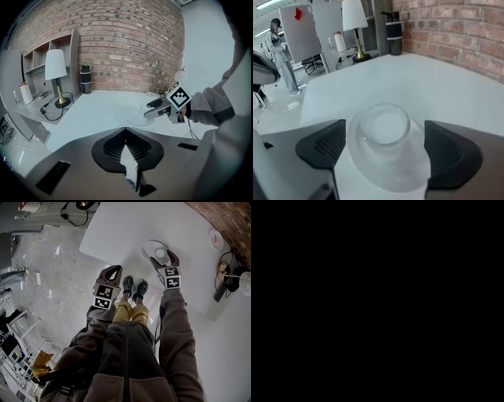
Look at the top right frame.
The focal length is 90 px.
In the depth comparison of the cup at column 383, row 126 and the table at column 446, row 86, the closer one is the cup.
Between the point at column 334, row 141 and the point at column 444, row 1, the lens is nearest to the point at column 334, row 141.
As for the point at column 429, row 56 and the point at column 444, row 37, the farther away is the point at column 429, row 56.
Between the point at column 407, row 87 and the point at column 400, row 44, the one lying at greater depth is the point at column 400, row 44.
Measured from the camera, the point at column 389, row 96 is 259 mm away.
Going straight from the cup at column 383, row 126 to the table at column 446, row 86 covers 227 mm.
